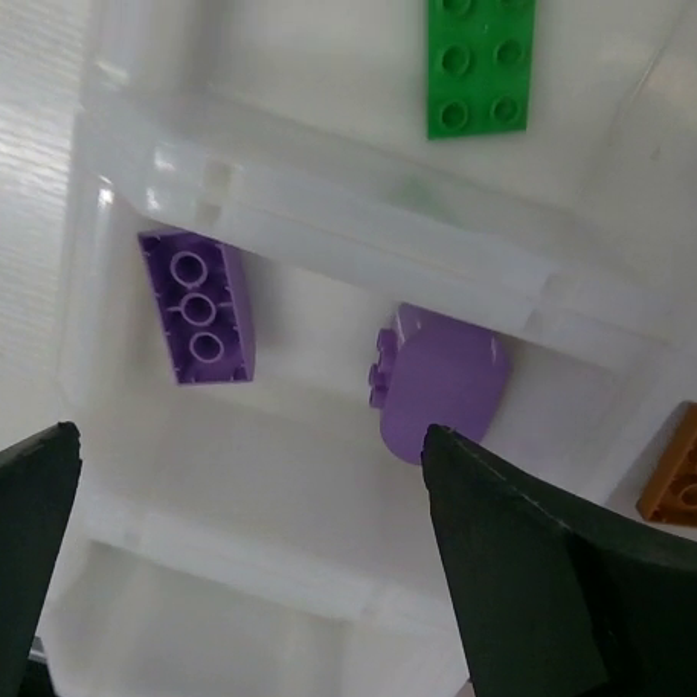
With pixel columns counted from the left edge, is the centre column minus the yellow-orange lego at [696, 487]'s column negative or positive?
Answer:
Negative
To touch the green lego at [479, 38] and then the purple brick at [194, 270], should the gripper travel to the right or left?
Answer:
Left
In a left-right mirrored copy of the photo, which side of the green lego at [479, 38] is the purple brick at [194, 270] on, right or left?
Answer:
Right
